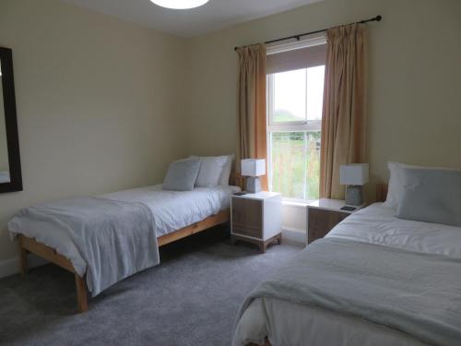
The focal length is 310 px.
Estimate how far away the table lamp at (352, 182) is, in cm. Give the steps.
Opposite edges: (354, 163), (354, 207)
Real size: about 40.5 cm
Apparent size = 207 - 163 = 44 px
Distance from the camera = focal length * real size / apparent size = 310 * 40.5 / 44 = 285.3 cm
